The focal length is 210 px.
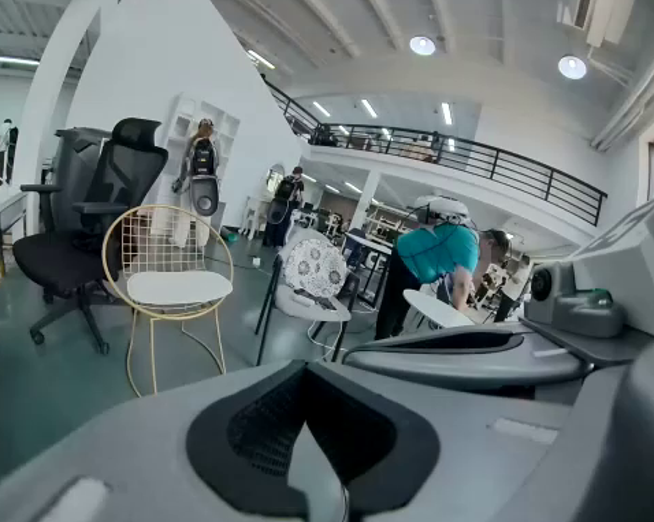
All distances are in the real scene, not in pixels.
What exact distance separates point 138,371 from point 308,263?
3.591 ft

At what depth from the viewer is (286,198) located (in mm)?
3177

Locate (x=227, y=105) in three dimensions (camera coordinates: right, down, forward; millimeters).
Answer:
(-1418, -2352, 2456)

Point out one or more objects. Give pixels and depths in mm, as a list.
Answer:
- cushion (178, 289): 660 mm

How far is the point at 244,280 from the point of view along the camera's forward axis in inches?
76.75

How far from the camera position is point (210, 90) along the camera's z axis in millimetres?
2143

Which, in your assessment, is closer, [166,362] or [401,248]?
[166,362]

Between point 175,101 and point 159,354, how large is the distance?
9.905 ft

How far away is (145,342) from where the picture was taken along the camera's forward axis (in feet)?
2.640

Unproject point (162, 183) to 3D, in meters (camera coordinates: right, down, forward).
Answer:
(-1.969, -0.962, 1.965)

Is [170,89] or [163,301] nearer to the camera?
[163,301]

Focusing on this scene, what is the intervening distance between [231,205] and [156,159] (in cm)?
265.9

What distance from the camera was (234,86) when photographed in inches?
93.76

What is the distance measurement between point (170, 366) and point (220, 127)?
123.87 inches

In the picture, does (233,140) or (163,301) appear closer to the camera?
(163,301)

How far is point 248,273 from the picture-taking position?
213.6 centimetres

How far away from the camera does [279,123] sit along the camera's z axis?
11.032ft

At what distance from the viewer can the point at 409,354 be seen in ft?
0.286
